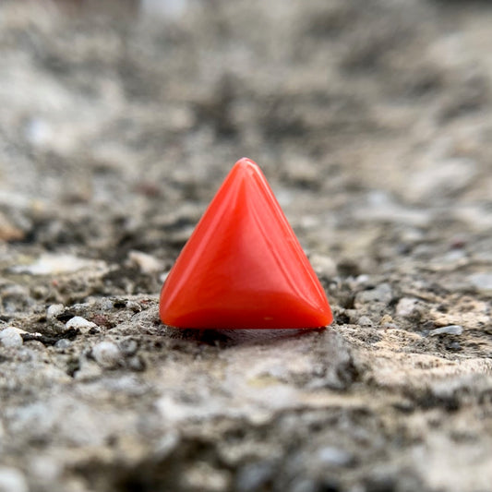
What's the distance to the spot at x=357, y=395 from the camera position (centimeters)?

Roughly 5cm.

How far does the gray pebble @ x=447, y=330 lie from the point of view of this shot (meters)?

It's about 0.06m away.

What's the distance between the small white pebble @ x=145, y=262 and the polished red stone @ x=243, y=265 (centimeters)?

2cm or so.

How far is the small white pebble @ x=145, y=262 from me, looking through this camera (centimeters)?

I'd say 7cm.

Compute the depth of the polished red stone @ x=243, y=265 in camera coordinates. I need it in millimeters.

Its depth is about 51mm.

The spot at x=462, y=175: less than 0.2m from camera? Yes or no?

Yes

